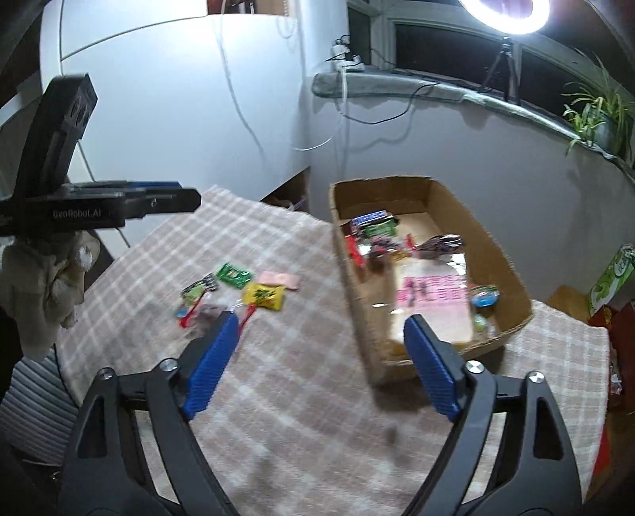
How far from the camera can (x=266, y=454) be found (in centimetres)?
14.8

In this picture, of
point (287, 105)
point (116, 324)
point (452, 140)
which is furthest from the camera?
point (287, 105)

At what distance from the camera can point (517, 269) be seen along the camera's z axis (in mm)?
582

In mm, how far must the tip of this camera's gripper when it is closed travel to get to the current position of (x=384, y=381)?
108

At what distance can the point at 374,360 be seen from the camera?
0.172 metres

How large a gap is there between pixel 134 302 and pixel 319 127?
2.246ft

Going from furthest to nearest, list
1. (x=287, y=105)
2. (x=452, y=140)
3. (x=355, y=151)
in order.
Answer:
(x=355, y=151), (x=287, y=105), (x=452, y=140)

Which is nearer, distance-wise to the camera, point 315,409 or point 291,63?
point 315,409

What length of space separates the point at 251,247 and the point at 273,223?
58mm

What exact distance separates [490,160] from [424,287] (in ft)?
1.623

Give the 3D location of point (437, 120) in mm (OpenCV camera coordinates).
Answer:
(296, -326, 500)

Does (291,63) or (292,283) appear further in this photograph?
(291,63)

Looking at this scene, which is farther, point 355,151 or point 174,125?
point 355,151

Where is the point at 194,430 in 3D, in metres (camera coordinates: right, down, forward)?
(-0.116, 0.167, 0.158)

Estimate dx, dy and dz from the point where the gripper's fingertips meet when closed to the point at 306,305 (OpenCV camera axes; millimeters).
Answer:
(-15, 24, 135)

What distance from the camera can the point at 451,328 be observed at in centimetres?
18.4

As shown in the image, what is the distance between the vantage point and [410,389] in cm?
18.6

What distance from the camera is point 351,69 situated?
0.609m

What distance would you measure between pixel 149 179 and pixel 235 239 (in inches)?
9.08

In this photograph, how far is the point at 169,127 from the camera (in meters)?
0.361

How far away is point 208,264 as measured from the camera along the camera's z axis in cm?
31.8

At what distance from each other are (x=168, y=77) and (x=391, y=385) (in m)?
0.576

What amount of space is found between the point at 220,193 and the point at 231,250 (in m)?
0.179

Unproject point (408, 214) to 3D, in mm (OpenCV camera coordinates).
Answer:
(140, -58, 367)

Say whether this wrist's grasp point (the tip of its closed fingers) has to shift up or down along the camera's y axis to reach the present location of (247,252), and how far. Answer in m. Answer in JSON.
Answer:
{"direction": "up", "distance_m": 0.034}

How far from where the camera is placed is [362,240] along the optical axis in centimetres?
29.8

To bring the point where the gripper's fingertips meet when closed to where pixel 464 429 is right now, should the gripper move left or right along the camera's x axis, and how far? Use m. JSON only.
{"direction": "right", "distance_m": 0.037}
